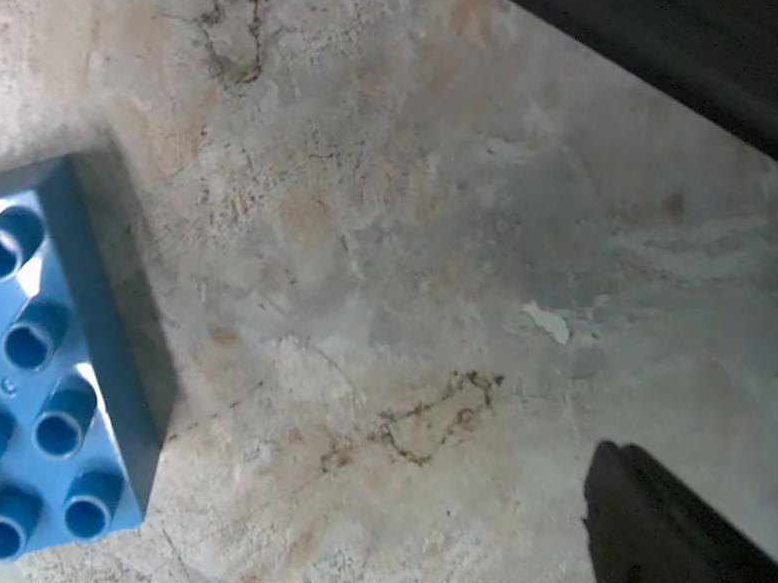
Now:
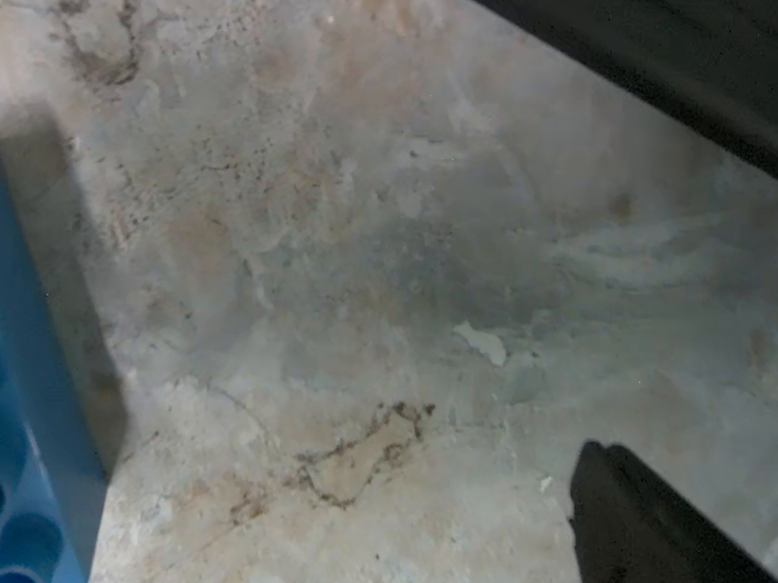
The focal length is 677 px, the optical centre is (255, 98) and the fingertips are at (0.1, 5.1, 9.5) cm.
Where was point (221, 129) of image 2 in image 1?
[327, 123]
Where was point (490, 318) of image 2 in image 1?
[555, 300]
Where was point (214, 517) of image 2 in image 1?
[306, 463]
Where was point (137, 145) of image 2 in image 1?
[257, 134]
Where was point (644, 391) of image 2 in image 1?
[696, 376]
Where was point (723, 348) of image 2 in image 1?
[771, 340]
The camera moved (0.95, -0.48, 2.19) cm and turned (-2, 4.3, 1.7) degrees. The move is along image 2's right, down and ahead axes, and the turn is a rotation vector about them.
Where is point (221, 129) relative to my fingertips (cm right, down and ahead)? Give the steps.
Match in image 1: (327, 123)
Lens distortion: small
Corrected for the turn = (327, 123) rotated by (2, -4.3, -1.7) degrees = (276, 98)
Disparity in x = 276 - 221 = 55 px
Pixels from centre = 276 - 255 = 21 px
Depth = (focal length · move right - pixels from centre · move ahead) / disparity = (677 · 0.95 - 21 · 2.19) / 55 = (643.15 - 45.99) / 55 = 597.16 / 55 = 10.9 cm
Right of the camera = (x - centre x) · depth / focal length = (221 - 255) · 10.9 / 677 = -0.5 cm
Down from the camera = (y - centre y) · depth / focal length = (129 - 98) · 10.9 / 677 = 0.5 cm
From the fingertips = (right, down, depth) - fingertips = (-0.5, 0.5, 10.9) - (0.1, 5.1, 9.5) = (-0.6, -4.6, 1.4) cm
Between the fingers? no
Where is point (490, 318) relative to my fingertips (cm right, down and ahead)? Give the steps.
Match in image 1: (555, 300)
Lens distortion: small
Corrected for the turn = (555, 300) rotated by (2, -4.3, -1.7) degrees = (499, 261)
Disparity in y = 261 - 318 = -57 px
Pixels from centre = 261 - 98 = 163 px
Depth = (focal length · move down - pixels from centre · move ahead) / disparity = (677 · (-0.48) - 163 · 2.19) / (-57) = (-324.96 - 356.97) / (-57) = -681.93 / (-57) = 12.0 cm
Right of the camera ≈ 4.2 cm
Down from the camera ≈ 3.6 cm
From the fingertips = (right, down, depth) - fingertips = (4.2, 3.6, 12.0) - (0.1, 5.1, 9.5) = (4.1, -1.5, 2.5) cm
Between the fingers? no
